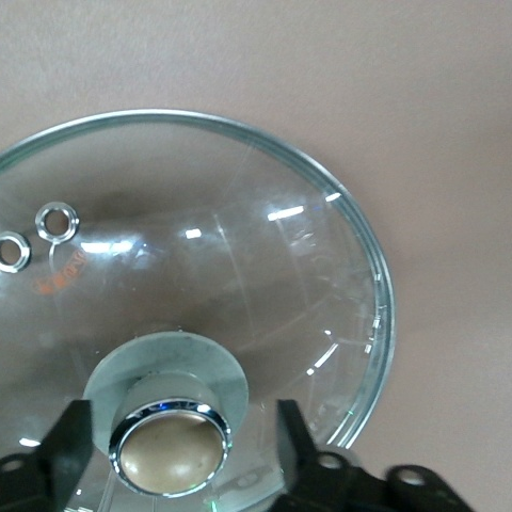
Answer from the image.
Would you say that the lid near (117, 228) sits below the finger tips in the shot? no
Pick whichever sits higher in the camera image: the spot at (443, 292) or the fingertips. the spot at (443, 292)
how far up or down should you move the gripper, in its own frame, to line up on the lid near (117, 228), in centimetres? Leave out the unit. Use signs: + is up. 7.4
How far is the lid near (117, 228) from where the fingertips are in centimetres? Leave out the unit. 8.1
